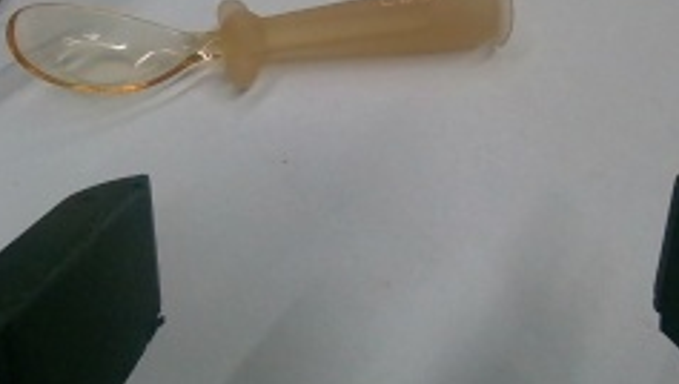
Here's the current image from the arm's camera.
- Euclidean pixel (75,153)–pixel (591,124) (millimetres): 135
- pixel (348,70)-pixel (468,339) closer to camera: pixel (468,339)
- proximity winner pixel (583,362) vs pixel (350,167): pixel (583,362)
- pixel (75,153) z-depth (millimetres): 152
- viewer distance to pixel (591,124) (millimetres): 168
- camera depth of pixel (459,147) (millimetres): 161
